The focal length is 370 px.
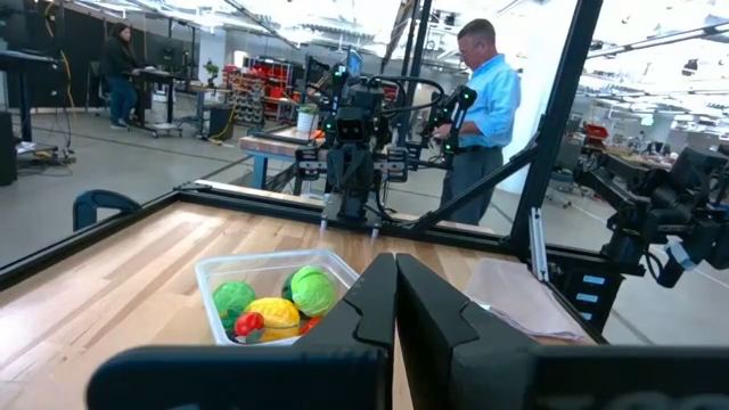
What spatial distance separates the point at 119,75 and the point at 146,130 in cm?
71.7

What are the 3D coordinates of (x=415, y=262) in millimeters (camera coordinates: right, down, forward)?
(13, 14, 98)

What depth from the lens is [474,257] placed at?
2.375 ft

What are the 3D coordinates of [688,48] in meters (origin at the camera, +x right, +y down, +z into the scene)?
(3.324, -1.655, 3.782)

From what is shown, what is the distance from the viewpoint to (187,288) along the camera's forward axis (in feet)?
1.529

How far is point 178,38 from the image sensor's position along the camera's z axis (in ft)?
15.305

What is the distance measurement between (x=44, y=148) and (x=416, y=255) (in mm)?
3955

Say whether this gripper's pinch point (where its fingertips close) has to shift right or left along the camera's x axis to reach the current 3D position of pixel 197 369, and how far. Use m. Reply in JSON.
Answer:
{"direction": "left", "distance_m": 0.026}

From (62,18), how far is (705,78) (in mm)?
6728

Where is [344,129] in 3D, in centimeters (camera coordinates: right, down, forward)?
(-3.8, -13.1, 61.2)

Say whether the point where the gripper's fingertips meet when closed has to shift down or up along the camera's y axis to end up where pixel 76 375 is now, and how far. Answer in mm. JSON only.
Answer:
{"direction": "down", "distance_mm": 131}

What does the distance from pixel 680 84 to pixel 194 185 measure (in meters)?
4.969

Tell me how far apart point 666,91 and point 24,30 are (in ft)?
21.105

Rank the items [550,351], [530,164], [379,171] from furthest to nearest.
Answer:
[530,164]
[379,171]
[550,351]

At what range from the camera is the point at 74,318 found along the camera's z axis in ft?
1.276

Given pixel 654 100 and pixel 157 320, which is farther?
pixel 654 100

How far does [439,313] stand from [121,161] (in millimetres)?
4325

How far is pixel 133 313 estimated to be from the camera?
0.409 m

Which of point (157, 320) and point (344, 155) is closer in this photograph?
point (157, 320)

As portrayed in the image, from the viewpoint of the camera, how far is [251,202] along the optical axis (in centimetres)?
77.0

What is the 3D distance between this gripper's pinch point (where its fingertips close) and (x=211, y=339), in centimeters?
35.0

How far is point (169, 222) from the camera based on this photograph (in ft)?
2.100

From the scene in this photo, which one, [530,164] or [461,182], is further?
[461,182]

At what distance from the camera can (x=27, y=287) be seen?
1.379 feet

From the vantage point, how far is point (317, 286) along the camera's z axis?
1.246 feet

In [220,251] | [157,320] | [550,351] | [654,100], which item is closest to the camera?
[550,351]

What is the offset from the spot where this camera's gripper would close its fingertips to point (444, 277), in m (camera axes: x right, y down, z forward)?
(0.120, 0.098, 0.514)
